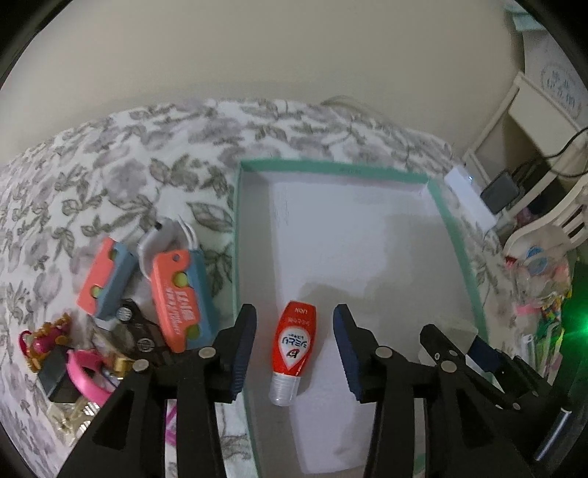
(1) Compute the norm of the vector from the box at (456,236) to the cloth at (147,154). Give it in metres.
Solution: approx. 0.389 metres
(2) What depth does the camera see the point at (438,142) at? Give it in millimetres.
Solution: approx. 356 millimetres
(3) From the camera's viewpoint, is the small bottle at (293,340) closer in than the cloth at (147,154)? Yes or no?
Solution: yes
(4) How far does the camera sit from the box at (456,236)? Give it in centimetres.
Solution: approx. 20.6 centimetres
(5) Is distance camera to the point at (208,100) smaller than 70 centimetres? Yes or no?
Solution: yes
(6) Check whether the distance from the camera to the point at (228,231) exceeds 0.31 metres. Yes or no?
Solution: no
